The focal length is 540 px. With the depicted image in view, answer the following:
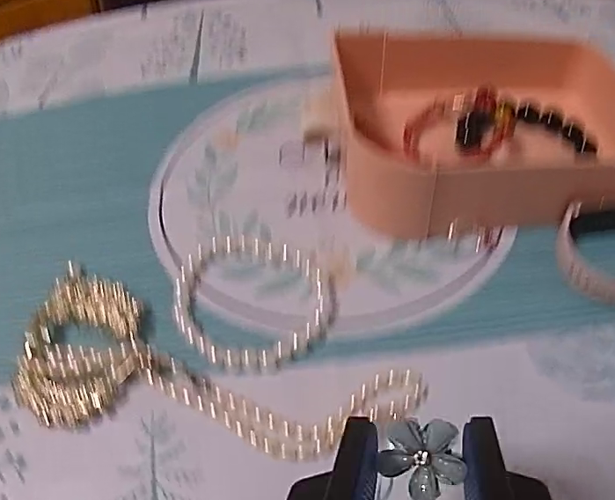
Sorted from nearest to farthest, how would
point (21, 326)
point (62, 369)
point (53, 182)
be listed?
point (62, 369) < point (21, 326) < point (53, 182)

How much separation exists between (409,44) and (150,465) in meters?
0.27

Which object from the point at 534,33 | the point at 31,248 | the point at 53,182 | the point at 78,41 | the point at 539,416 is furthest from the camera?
the point at 78,41

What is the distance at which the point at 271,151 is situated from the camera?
0.31m

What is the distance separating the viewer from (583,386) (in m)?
0.20

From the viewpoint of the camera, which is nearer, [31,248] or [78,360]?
[78,360]

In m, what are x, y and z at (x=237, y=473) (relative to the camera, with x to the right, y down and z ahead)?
(-0.029, 0.084, 0.194)

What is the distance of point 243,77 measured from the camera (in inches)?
14.52

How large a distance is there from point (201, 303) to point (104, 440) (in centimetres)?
7.7

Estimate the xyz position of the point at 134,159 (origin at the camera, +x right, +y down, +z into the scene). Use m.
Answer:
(-0.108, -0.055, 0.319)

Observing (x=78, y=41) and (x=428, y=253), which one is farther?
(x=78, y=41)

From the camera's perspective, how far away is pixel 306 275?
25.3cm

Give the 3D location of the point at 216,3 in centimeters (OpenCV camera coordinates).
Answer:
(-9.2, -22.5, 46.2)

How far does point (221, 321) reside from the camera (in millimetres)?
240

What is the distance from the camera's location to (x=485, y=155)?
0.27 meters

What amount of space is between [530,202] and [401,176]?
2.73 inches

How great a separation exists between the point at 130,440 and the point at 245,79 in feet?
0.83

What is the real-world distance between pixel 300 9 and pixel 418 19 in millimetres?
102

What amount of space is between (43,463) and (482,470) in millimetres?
189

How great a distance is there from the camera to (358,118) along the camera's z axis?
32.4 centimetres

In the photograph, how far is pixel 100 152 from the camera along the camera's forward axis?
1.076 ft

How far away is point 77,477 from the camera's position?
19.6 centimetres
